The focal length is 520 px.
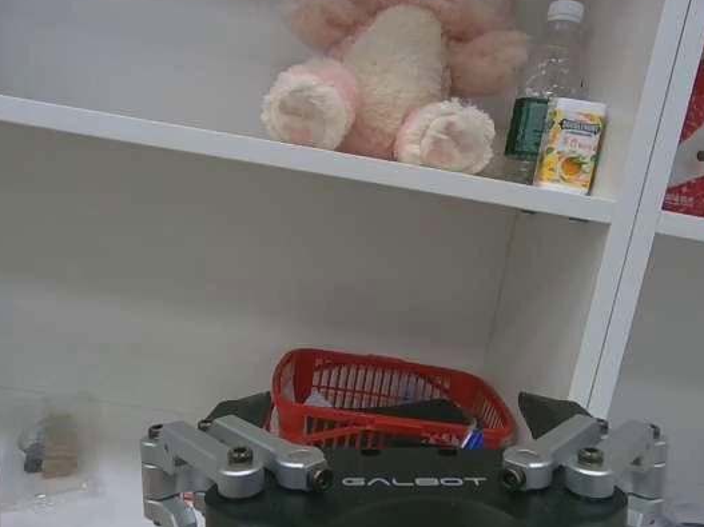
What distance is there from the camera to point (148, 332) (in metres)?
0.67

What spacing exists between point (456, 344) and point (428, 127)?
0.34 m

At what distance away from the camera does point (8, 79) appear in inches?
24.52

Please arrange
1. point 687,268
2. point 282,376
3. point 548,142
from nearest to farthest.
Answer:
1. point 548,142
2. point 282,376
3. point 687,268

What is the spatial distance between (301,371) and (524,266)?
29.4 centimetres

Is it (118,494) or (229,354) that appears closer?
(118,494)

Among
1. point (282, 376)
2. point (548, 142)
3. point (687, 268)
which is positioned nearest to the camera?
point (548, 142)

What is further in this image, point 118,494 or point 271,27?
point 271,27

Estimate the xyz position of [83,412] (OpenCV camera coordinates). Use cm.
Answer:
(-32.4, 18.1, 63.3)

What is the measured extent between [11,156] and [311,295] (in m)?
0.39

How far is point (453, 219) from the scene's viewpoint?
2.129 ft

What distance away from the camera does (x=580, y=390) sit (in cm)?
42.8

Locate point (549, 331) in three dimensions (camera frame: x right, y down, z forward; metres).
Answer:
(0.189, 0.065, 0.492)

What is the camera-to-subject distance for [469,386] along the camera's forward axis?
644mm

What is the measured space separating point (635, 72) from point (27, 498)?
2.088 ft

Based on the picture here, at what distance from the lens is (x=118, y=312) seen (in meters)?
0.66

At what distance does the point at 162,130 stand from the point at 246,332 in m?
0.33

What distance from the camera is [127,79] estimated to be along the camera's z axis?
62.3cm

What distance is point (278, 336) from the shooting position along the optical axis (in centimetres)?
66.9

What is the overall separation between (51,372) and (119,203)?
9.43 inches

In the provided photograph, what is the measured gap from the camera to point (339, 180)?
642mm

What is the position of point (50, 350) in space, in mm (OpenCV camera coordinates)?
(-384, 111, 670)
